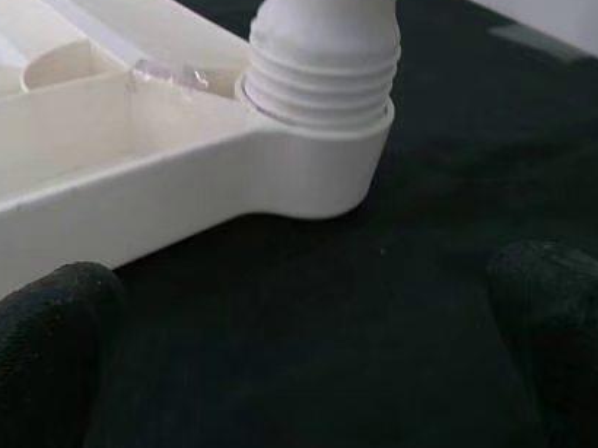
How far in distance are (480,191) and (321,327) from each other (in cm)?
11.5

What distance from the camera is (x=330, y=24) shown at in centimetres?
19.3

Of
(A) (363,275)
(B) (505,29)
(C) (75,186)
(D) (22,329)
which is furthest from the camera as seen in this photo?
(B) (505,29)

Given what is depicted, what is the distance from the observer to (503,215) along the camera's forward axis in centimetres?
26.5

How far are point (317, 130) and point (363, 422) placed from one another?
0.10m

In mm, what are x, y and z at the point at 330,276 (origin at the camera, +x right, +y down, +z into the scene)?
(11, 19, 221)

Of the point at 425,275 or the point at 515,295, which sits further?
the point at 425,275

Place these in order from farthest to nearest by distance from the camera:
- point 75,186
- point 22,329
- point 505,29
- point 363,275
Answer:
point 505,29, point 363,275, point 75,186, point 22,329

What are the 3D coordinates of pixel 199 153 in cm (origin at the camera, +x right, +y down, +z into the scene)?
(-3.3, -2.3, 19.6)

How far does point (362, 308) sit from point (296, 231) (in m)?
0.04

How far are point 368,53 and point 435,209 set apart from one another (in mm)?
87

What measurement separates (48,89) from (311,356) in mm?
136

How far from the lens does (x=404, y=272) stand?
228mm

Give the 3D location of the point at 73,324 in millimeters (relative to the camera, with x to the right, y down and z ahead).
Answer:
(-31, 14, 80)

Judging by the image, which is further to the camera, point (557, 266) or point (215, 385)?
point (215, 385)

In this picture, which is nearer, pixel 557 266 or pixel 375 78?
pixel 557 266

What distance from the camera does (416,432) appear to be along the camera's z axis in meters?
0.18

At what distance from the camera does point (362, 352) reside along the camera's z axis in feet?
0.65

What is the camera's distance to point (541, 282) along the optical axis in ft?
0.29

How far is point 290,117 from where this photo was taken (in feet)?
0.69

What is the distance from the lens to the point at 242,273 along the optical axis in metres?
0.22

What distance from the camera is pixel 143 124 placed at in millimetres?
240

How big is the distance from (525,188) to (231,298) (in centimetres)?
15.7
